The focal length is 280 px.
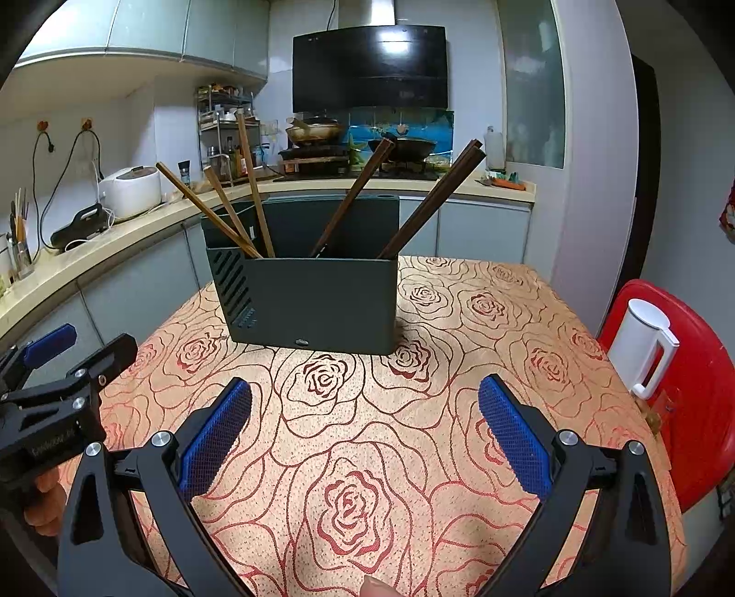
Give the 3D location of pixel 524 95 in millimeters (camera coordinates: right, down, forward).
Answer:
(720, -930, 868)

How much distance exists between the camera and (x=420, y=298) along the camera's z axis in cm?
42.5

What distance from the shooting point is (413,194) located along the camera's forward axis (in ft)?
3.365

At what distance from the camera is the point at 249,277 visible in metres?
0.283

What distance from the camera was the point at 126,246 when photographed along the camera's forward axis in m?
0.535

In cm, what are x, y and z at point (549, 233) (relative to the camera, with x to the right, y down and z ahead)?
(63.2, -23.6, 80.3)

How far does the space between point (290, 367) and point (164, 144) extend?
51.51 inches

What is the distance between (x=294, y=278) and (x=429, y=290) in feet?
0.791

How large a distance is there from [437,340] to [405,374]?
7.1 cm

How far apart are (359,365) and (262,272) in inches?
5.57

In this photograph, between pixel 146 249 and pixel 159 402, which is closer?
pixel 159 402

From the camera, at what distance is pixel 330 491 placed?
0.574 ft

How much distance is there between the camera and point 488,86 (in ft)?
3.659

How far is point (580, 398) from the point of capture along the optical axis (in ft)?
0.744

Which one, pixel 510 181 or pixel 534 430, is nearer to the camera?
pixel 534 430

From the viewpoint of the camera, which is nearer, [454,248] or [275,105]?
[454,248]

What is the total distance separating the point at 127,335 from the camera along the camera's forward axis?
0.386 feet

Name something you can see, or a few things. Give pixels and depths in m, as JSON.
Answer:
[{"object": "brown wooden chopsticks", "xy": [432, 202], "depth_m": 0.216}]
